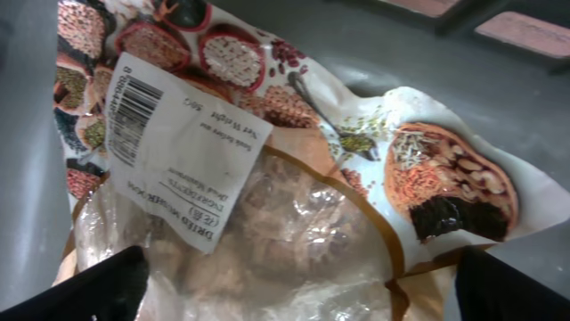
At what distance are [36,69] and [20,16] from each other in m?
0.02

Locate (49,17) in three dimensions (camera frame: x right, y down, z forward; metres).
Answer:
(-0.082, -0.050, 0.100)

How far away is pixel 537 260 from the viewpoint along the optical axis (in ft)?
0.35

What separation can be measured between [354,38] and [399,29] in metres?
0.01

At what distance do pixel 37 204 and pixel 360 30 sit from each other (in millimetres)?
137

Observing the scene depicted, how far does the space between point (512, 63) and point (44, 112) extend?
0.16 m

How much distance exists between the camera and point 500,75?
0.298 ft

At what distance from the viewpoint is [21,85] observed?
0.10 meters

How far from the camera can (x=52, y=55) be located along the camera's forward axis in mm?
103

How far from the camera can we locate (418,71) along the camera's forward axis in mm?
94

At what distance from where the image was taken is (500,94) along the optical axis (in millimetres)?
94

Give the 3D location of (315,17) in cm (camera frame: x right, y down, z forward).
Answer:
(0.9, -4.6, 9.1)

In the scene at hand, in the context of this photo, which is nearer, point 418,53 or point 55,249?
point 418,53

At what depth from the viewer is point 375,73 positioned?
96 mm

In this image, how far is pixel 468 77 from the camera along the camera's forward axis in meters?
0.09

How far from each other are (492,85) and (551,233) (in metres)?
0.06

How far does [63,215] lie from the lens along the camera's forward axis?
0.12 metres

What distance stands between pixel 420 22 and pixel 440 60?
0.56 inches

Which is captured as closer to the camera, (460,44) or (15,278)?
(460,44)

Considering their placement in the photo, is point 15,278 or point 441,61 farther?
point 15,278

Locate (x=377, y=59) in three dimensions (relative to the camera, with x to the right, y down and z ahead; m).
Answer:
(0.030, -0.033, 0.094)
